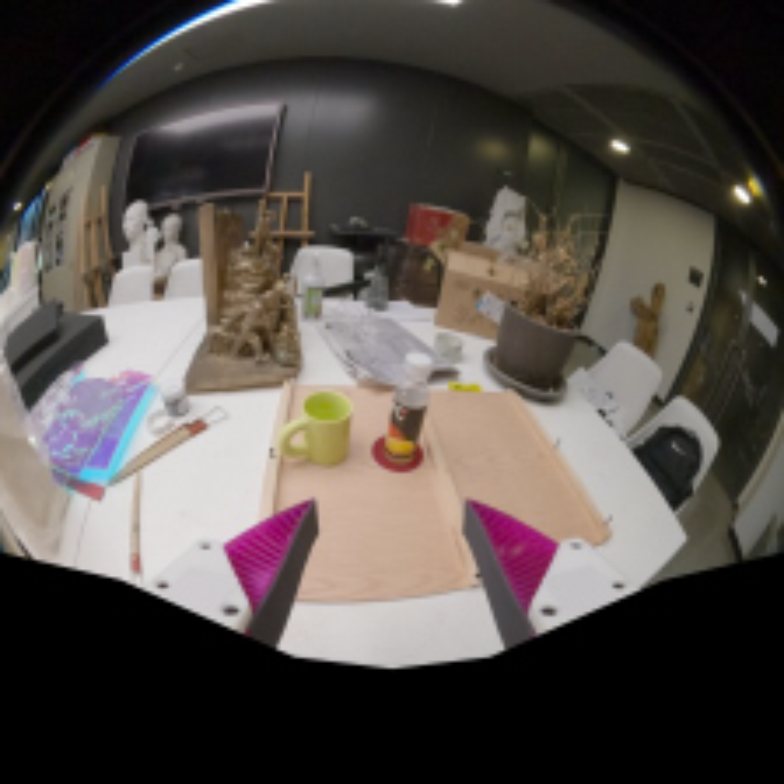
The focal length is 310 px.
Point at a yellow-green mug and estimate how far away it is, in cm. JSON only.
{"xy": [323, 425], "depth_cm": 42.5}
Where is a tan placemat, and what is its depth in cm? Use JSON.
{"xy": [383, 533], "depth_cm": 39.2}
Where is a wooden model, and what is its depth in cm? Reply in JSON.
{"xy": [250, 337], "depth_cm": 60.9}
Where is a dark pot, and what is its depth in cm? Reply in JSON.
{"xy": [533, 355], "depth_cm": 71.3}
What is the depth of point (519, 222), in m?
2.062
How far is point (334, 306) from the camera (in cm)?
107.2
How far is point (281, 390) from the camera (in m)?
0.628
